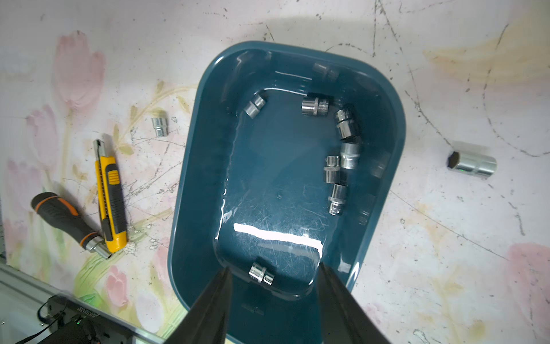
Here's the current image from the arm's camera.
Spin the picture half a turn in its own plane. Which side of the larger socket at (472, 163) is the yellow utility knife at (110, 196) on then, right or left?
right
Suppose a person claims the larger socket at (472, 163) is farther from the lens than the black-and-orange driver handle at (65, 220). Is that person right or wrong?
wrong
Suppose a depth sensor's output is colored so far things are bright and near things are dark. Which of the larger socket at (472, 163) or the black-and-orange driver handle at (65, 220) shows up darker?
the larger socket
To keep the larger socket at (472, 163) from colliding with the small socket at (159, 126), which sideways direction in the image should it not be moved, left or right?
left
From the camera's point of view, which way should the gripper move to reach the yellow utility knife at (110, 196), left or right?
left
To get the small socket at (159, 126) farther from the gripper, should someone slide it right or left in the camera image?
left
